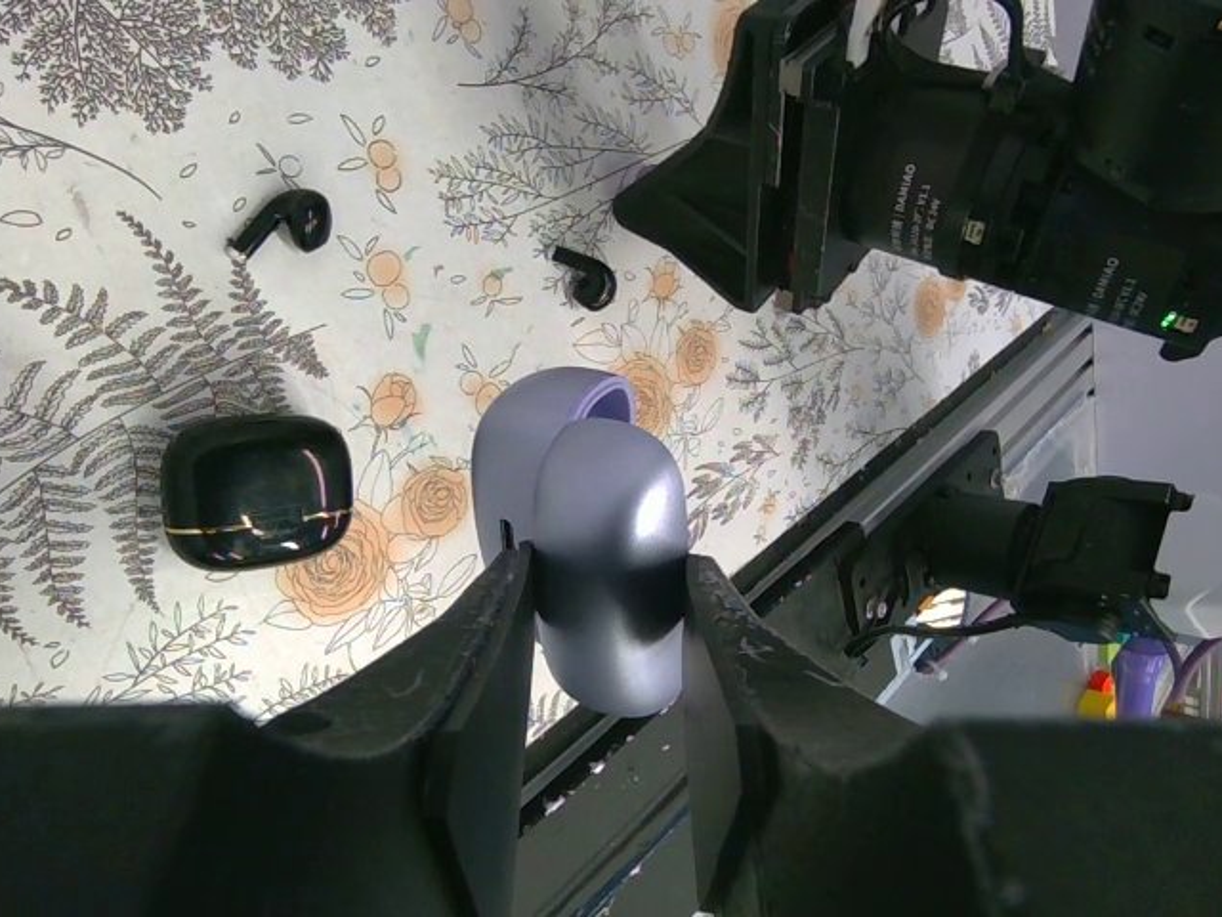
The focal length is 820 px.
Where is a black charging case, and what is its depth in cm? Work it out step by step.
Location: (256, 469)
Edges: (251, 418), (261, 566)
Size in pixels = √((261 − 251)² + (566 − 418)²) = 148 px
True size ≈ 4.3 cm
Depth = focal length × true size ÷ size in pixels = 820 × 4.3 ÷ 148 = 23.8 cm
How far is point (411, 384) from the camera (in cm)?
28.6
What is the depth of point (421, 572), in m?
0.30
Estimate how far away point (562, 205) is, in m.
0.32
